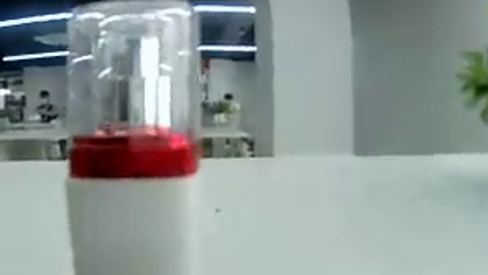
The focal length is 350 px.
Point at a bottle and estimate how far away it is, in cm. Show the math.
Location: (133, 46)
Opposite edges: (69, 228), (196, 228)
Apparent size = 196 - 69 = 127 px
Real size: about 3.5 cm
Depth = focal length * real size / apparent size = 350 * 3.5 / 127 = 9.6 cm
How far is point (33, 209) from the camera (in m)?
0.474
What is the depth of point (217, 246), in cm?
34.6
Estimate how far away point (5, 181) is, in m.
0.682
